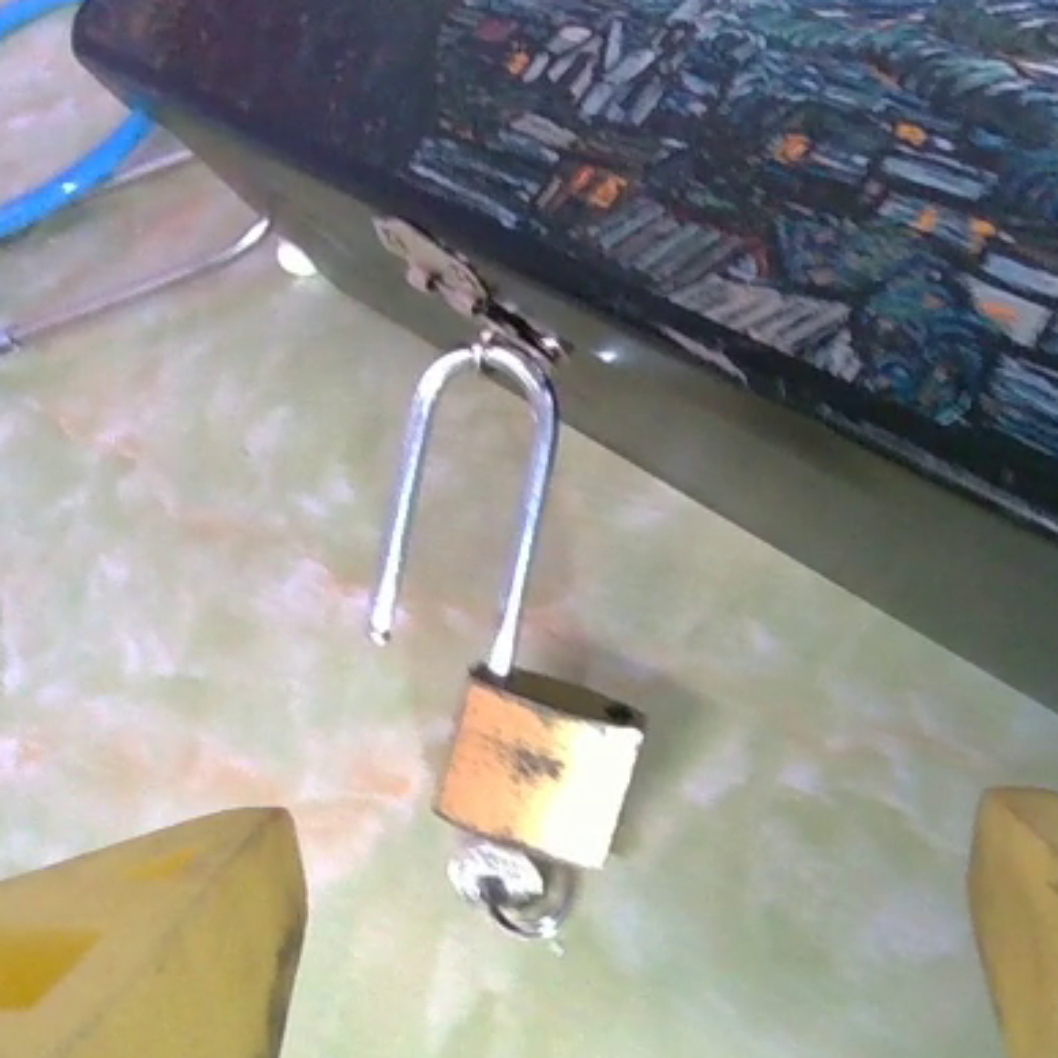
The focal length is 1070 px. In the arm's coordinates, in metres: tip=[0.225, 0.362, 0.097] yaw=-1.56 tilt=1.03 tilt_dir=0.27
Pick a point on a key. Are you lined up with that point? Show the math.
Key: at (508, 887)
Going straight down, the gripper lands at: (863, 938)
Offset right in the image ≈ -0.060 m
Offset up in the image ≈ 0.012 m
Image right, in the arm's axes = (cos(yaw), sin(yaw)) = (cos(-1.56), sin(-1.56)) = (0.011, -1.000)
Image up, in the arm's axes = (-sin(yaw), cos(yaw)) = (1.000, 0.011)
Move = offset right × image right + offset up × image up = -0.060 × (0.011, -1.000) + 0.012 × (1.000, 0.011) = (0.011, 0.060) m
New position = tip + move = (0.225, 0.362) + (0.011, 0.060) = (0.236, 0.422) m
Distance to move = √(0.011² + 0.060²) = 0.061 m
Lined up (within 0.02 m)? 0.061 ≥ 0.02, so no
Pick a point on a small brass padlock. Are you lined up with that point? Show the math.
Small brass padlock: at (535, 764)
Going straight down, the gripper lands at: (863, 938)
Offset right in the image ≈ -0.045 m
Offset up in the image ≈ 0.027 m
Image right, in the arm's axes = (cos(yaw), sin(yaw)) = (cos(-1.56), sin(-1.56)) = (0.011, -1.000)
Image up, in the arm's axes = (-sin(yaw), cos(yaw)) = (1.000, 0.011)
Move = offset right × image right + offset up × image up = -0.045 × (0.011, -1.000) + 0.027 × (1.000, 0.011) = (0.027, 0.045) m
New position = tip + move = (0.225, 0.362) + (0.027, 0.045) = (0.252, 0.407) m
Distance to move = √(0.027² + 0.045²) = 0.052 m
Lined up (within 0.02 m)? 0.052 ≥ 0.02, so no
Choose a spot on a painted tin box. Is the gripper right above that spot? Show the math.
Painted tin box: at (963, 132)
Going straight down, the gripper lands at: (863, 938)
Offset right in the image ≈ 0.041 m
Offset up in the image ≈ 0.070 m
Image right, in the arm's axes = (cos(yaw), sin(yaw)) = (cos(-1.56), sin(-1.56)) = (0.011, -1.000)
Image up, in the arm's axes = (-sin(yaw), cos(yaw)) = (1.000, 0.011)
Move = offset right × image right + offset up × image up = 0.041 × (0.011, -1.000) + 0.070 × (1.000, 0.011) = (0.070, -0.040) m
New position = tip + move = (0.225, 0.362) + (0.070, -0.040) = (0.295, 0.322) m
Distance to move = √(0.070² + (-0.040)²) = 0.081 m
Lined up (within 0.02 m)? 0.081 ≥ 0.02, so no
